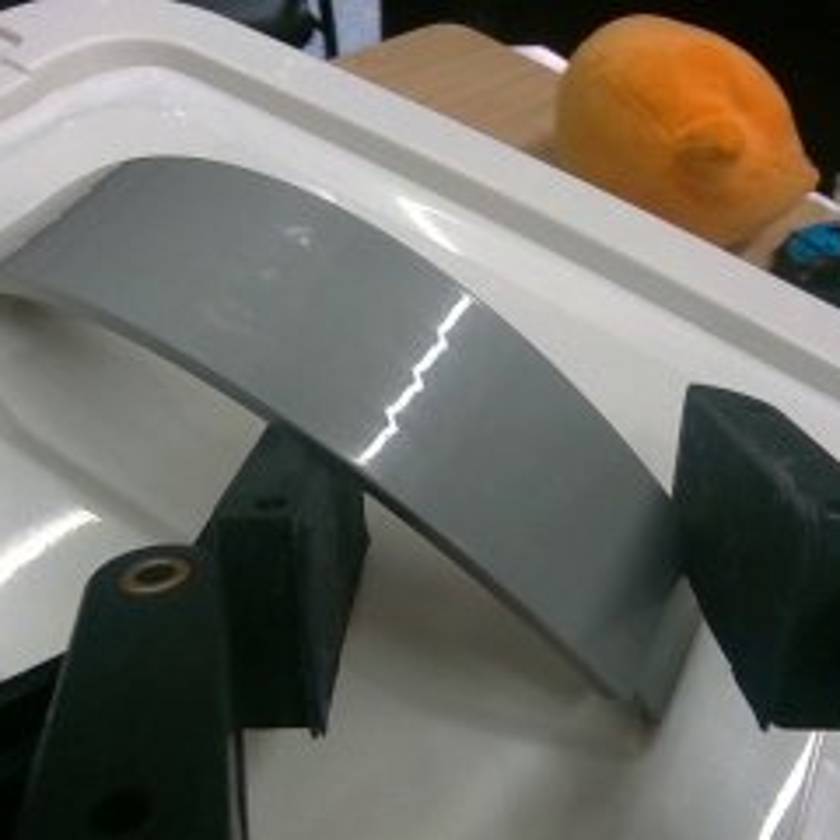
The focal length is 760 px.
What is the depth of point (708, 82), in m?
0.37
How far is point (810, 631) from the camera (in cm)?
7.6
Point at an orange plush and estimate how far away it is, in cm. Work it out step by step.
Location: (677, 131)
Endpoints: (567, 67), (810, 185)
Size in pixels = sqrt((810 - 567)^2 + (185 - 67)^2) = 270 px
Real size: about 14.4 cm
Depth = focal length * real size / size in pixels = 760 * 14.4 / 270 = 40.5 cm
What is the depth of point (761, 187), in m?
0.39
